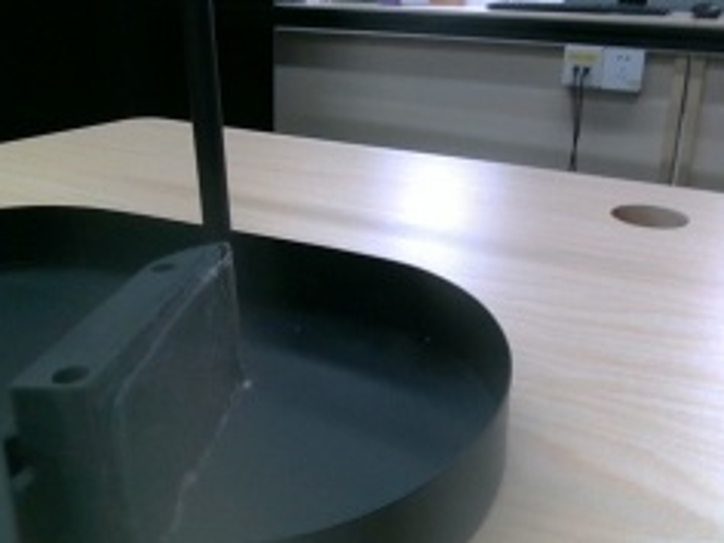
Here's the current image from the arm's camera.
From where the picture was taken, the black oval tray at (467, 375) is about 23.8 centimetres away.
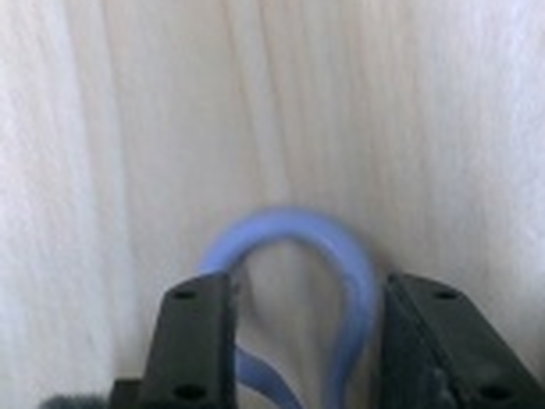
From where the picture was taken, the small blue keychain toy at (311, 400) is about 10.3 centimetres away.
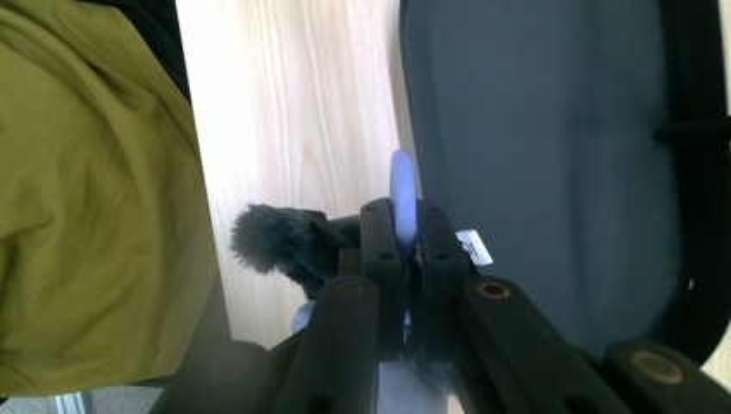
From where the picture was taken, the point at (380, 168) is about 23.5 centimetres away.
